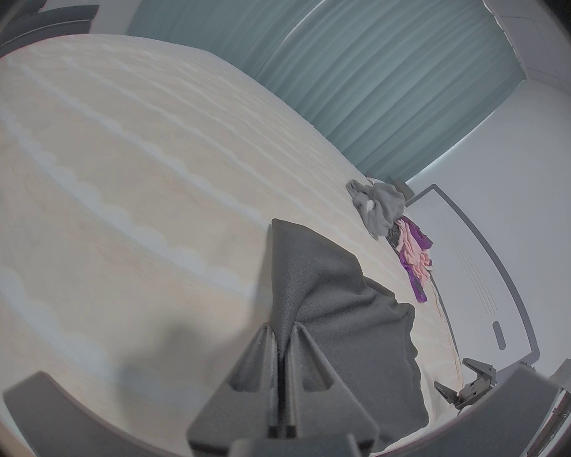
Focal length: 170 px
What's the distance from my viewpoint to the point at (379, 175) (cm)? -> approx. 160.2 centimetres
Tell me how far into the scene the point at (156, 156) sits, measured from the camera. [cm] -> approx. 13.1 centimetres
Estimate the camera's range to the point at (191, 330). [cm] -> approx. 8.1 centimetres
